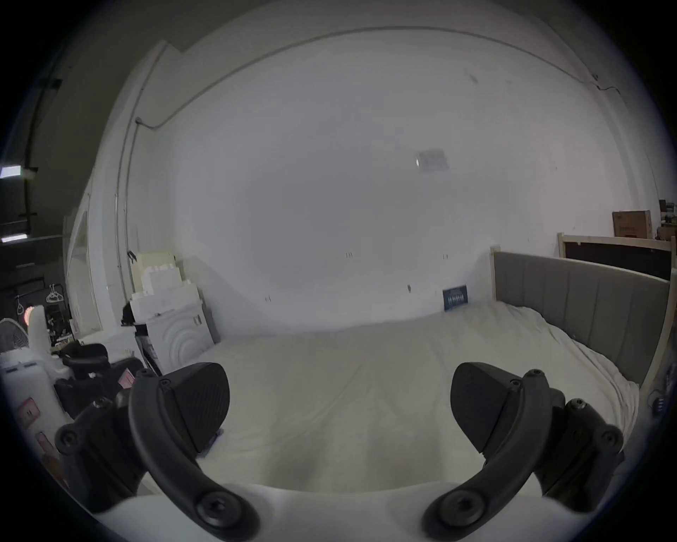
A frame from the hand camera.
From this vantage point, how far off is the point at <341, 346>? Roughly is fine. I'd estimate 100 cm.
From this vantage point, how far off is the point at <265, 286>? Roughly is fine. I'd estimate 139 cm.
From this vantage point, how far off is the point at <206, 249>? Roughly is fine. I'd estimate 145 cm.
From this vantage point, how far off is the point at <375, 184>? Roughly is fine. I'd estimate 118 cm.
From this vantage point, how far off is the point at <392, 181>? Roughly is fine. I'd estimate 116 cm.
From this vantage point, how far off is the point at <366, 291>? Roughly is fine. I'd estimate 127 cm.
